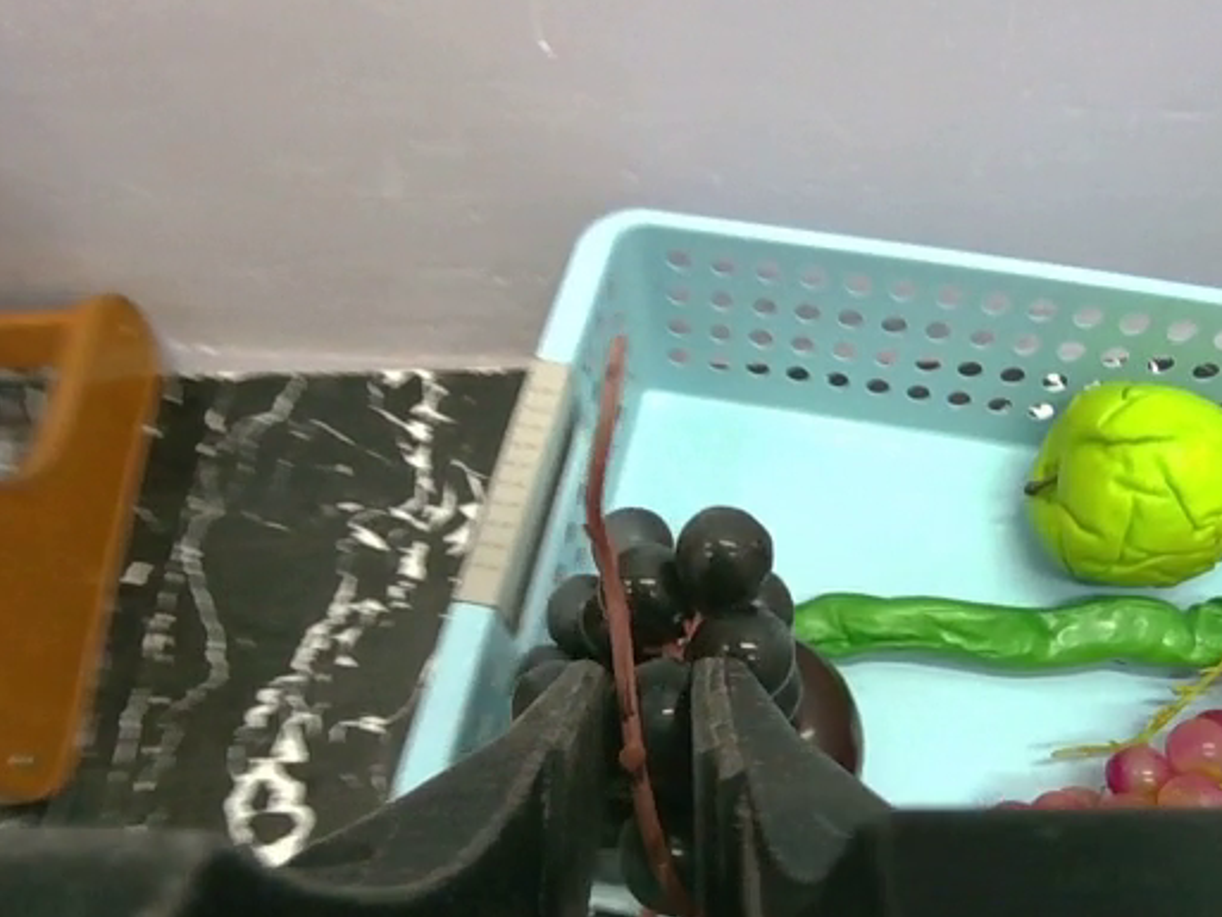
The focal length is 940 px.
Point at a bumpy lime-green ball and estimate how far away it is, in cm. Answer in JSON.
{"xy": [1146, 479], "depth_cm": 28.0}
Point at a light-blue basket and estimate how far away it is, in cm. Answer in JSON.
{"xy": [861, 394], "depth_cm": 34.6}
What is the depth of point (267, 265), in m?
0.339
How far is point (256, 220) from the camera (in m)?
0.322
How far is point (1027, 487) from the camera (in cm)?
31.9
